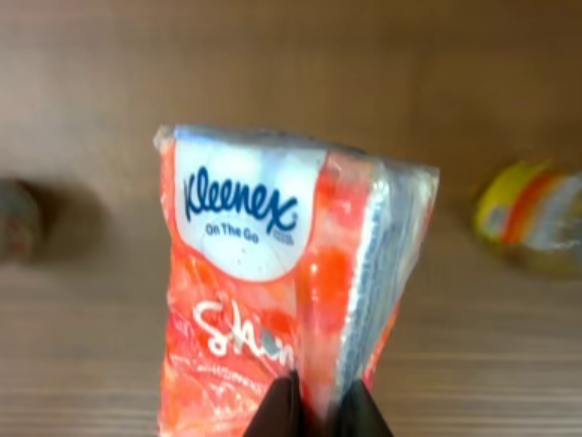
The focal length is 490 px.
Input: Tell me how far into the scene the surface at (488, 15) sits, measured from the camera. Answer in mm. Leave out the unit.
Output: 330
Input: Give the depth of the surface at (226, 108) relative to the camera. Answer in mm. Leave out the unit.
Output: 357
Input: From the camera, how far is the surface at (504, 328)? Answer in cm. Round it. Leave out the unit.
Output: 35
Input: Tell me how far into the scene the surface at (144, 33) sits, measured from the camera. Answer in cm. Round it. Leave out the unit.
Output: 36
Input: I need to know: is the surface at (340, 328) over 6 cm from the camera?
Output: Yes
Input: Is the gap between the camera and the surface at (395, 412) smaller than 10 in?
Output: No
